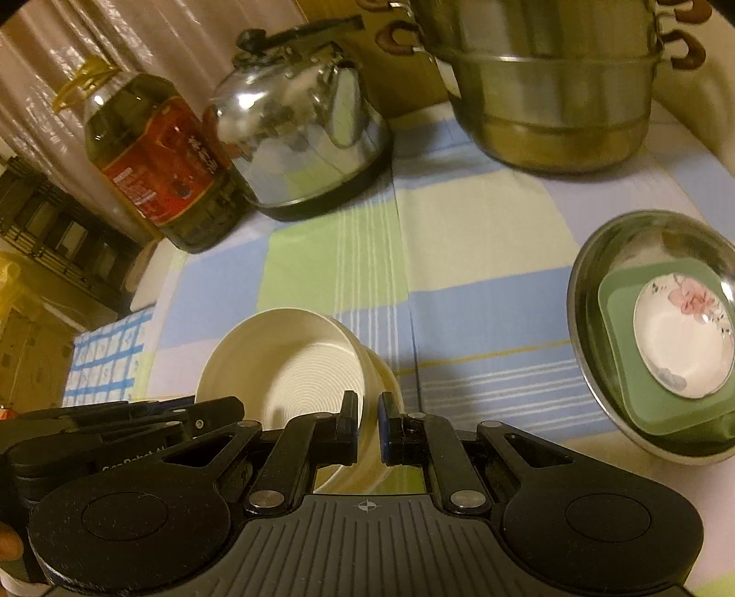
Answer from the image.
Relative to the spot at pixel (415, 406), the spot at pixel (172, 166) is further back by 11cm.
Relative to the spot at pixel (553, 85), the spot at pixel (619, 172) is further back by 7cm.
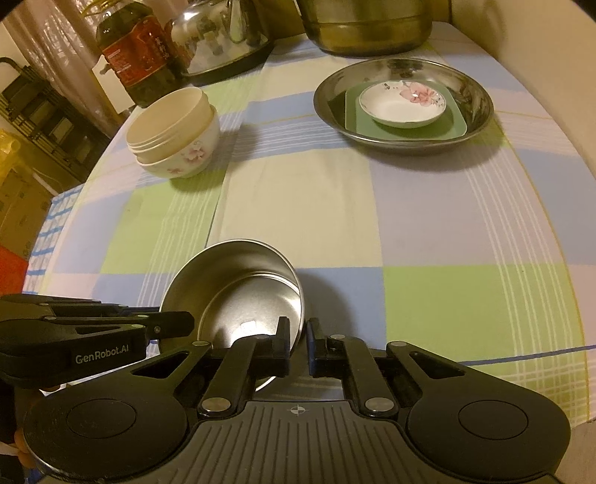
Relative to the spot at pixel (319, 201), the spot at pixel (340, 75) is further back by 6cm.
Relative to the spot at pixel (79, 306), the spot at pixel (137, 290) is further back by 13cm.
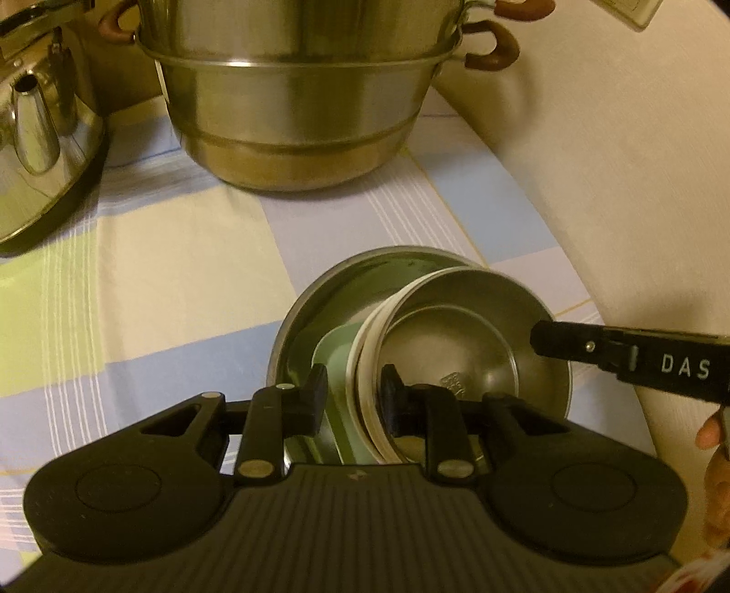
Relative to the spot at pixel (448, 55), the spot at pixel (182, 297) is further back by 4cm.
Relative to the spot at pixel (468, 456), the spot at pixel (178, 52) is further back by 10cm.
